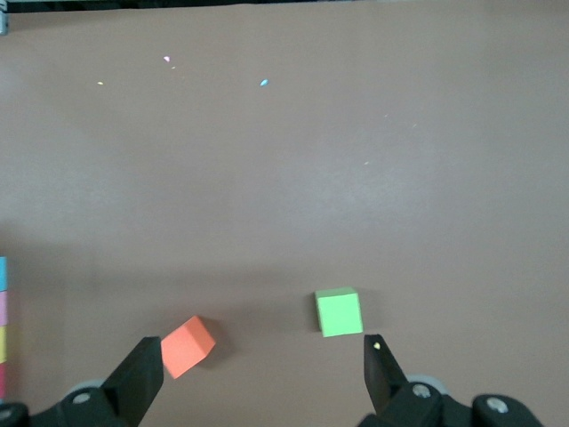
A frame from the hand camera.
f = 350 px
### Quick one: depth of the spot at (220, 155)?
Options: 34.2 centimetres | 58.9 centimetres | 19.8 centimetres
58.9 centimetres

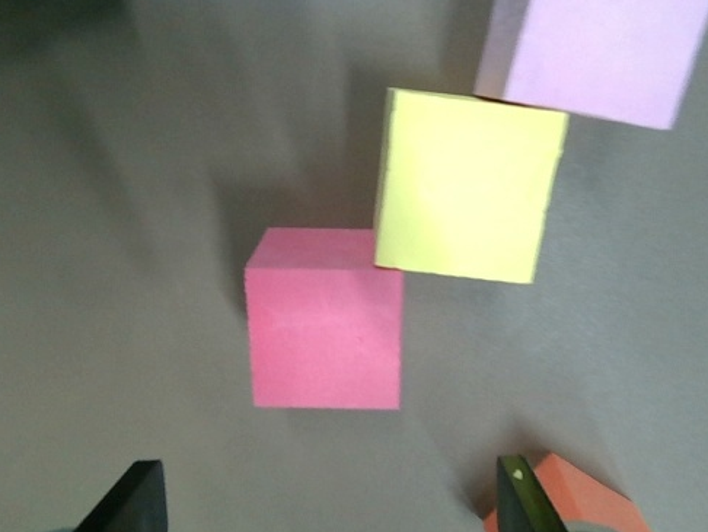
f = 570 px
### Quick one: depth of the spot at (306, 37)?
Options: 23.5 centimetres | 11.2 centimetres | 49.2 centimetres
23.5 centimetres

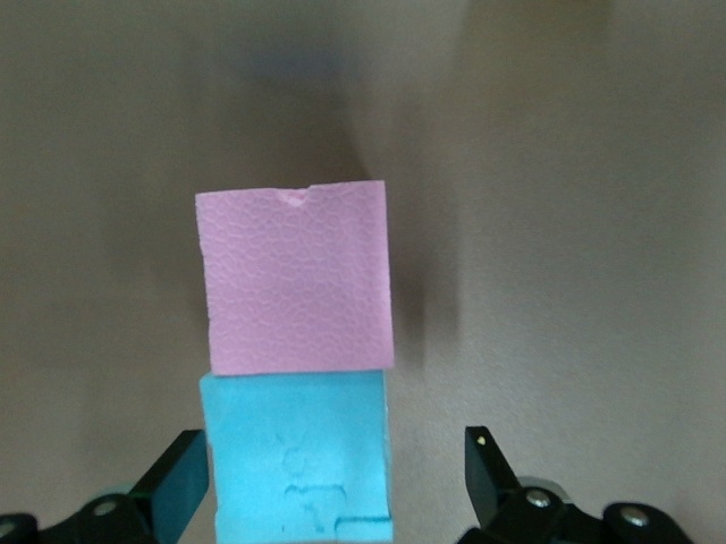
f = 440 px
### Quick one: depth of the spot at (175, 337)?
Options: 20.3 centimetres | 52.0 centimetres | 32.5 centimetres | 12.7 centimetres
20.3 centimetres

